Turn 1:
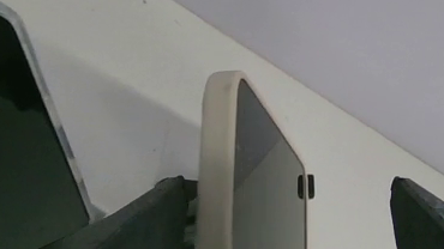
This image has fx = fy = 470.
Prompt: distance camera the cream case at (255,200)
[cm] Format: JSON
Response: {"estimate_cm": 17.8}

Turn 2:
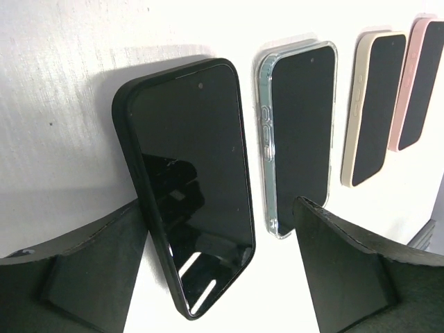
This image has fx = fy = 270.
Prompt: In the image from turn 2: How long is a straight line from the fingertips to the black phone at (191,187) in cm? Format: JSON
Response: {"estimate_cm": 1.8}

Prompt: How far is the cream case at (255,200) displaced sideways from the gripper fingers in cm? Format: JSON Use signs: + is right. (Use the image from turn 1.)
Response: {"right_cm": -1.3}

